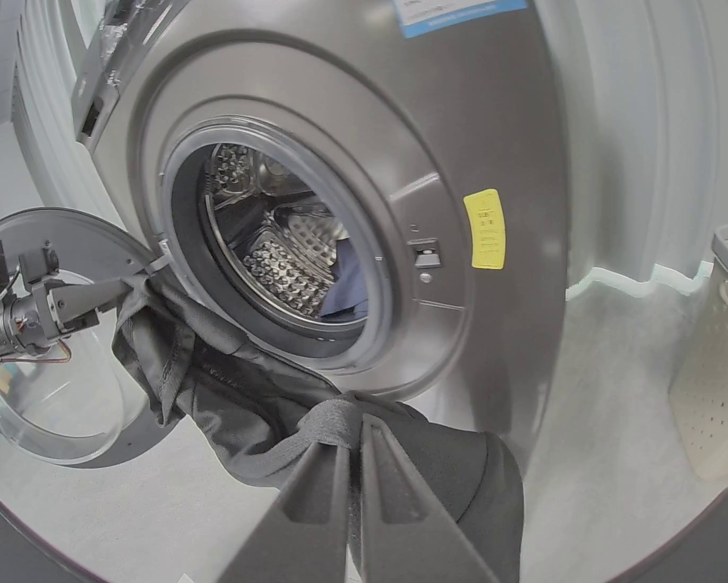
**Question:** i need the depth for pixel (534, 439)
**Answer:** From the viewpoint of this photo, pixel (534, 439) is 28.4 centimetres away.

**Question:** How far from the camera would you say pixel (379, 119) is?
**Answer:** The picture puts pixel (379, 119) at a depth of 15.3 centimetres.

**Question:** Distance of pixel (305, 37) from the lens?
**Answer:** As far as I can tell, pixel (305, 37) is 12.8 centimetres from the camera.

**Question:** Estimate the distance between the camera and pixel (463, 410).
**Answer:** Pixel (463, 410) is at a depth of 29.1 centimetres.

**Question:** How far does pixel (390, 55) lie from the point of view of this shot?
**Answer:** Measured from the camera, pixel (390, 55) is 12.2 centimetres away.

**Question:** please estimate depth for pixel (551, 254)
**Answer:** The distance between the lens and pixel (551, 254) is 15.9 centimetres.

